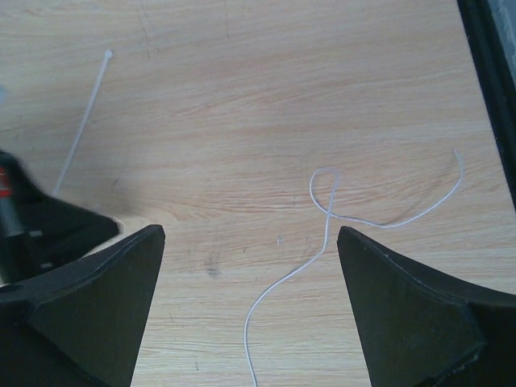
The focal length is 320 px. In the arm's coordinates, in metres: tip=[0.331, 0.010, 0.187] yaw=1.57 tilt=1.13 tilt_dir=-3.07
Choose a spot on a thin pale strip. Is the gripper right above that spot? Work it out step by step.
Thin pale strip: pixel (81, 129)
Where the gripper would land: (286, 254)
Gap right in the image ≈ -0.241 m
Gap up in the image ≈ 0.145 m
Image right, in the arm's axes = (cos(yaw), sin(yaw)) = (cos(1.57), sin(1.57)) = (0.001, 1.000)
Image up, in the arm's axes = (-sin(yaw), cos(yaw)) = (-1.000, 0.001)
Move = gap right * image right + gap up * image up = -0.241 * (0.001, 1.000) + 0.145 * (-1.000, 0.001) = (-0.145, -0.241) m
New position = tip + move = (0.331, 0.010) + (-0.145, -0.241) = (0.186, -0.231) m
Length of the move = sqrt((-0.145)^2 + (-0.241)^2) = 0.281 m
Lined up (within 0.02 m)? 0.281 >= 0.02, so no
